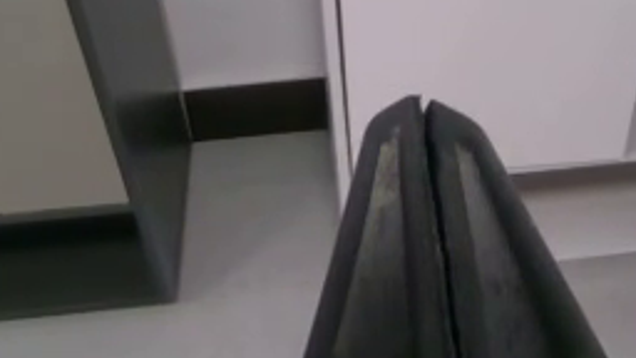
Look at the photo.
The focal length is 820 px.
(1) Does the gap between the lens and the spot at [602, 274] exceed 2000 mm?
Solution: no
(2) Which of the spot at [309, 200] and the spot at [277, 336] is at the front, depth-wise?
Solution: spot at [277, 336]
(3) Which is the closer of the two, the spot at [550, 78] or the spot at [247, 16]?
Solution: spot at [550, 78]
